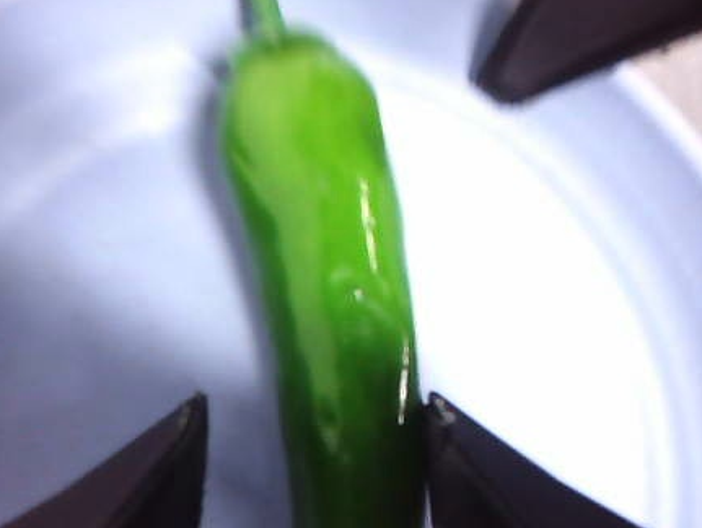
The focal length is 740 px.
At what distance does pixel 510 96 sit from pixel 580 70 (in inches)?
0.75

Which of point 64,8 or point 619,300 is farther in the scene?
point 619,300

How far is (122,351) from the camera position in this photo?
17.2 cm

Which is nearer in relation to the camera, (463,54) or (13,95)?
(13,95)

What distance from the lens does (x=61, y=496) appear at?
0.302 feet

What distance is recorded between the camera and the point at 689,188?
198mm

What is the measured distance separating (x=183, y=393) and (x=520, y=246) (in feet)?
0.30

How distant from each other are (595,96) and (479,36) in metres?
0.04

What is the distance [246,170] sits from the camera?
14.6 cm

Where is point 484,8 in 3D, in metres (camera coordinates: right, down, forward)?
(0.033, -0.063, 0.184)

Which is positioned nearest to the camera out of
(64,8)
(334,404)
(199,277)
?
(334,404)

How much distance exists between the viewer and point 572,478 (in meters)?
0.18

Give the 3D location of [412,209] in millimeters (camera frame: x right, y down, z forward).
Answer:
(16, -14, 187)

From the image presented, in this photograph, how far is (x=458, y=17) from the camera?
184 mm

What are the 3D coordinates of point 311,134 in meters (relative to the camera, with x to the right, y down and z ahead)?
(-0.008, -0.025, 0.141)

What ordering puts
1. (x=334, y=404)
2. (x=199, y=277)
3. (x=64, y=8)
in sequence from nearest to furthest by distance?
(x=334, y=404)
(x=64, y=8)
(x=199, y=277)

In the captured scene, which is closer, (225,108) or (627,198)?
(225,108)

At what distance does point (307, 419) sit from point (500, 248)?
75 millimetres

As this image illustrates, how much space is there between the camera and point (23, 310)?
0.548 feet

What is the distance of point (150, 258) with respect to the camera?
0.18 metres

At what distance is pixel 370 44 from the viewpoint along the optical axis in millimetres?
186

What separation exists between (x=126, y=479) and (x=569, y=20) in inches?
3.90

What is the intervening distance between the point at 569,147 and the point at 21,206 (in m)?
0.14
